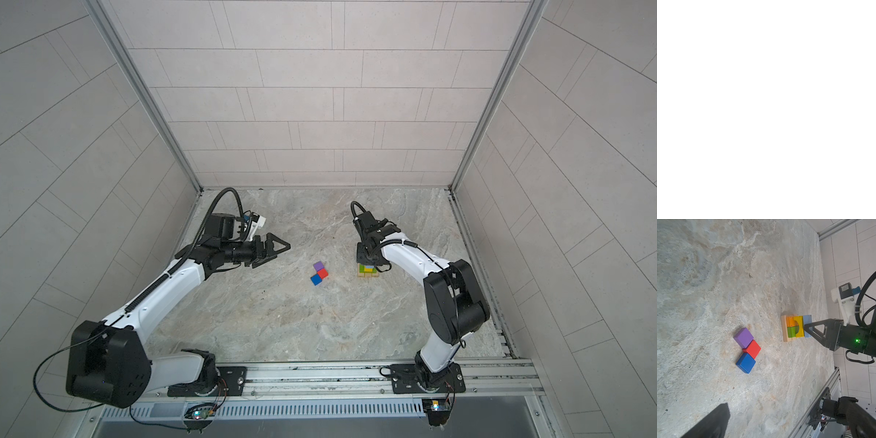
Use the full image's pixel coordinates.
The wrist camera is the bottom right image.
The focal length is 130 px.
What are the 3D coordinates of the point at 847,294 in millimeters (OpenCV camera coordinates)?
(189, -74, 272)

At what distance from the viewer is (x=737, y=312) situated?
29.2 centimetres

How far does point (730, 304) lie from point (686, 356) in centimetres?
11.7

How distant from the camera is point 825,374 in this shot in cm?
58.8

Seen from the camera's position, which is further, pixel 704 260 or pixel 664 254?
pixel 704 260

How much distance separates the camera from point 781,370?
36.8cm

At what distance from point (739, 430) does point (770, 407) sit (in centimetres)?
9.0

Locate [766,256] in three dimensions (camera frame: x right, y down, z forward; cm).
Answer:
(0.4, -18.5, 37.2)

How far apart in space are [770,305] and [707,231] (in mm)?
184

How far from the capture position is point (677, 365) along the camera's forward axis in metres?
0.21

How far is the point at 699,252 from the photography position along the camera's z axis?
254 millimetres

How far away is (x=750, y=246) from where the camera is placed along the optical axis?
0.34m

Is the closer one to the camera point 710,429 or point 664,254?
point 710,429

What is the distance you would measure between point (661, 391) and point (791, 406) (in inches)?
12.88

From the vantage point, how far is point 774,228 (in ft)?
1.35

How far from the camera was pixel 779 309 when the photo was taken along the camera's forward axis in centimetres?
39.0

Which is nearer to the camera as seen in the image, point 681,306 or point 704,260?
point 681,306

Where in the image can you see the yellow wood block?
[801,331]
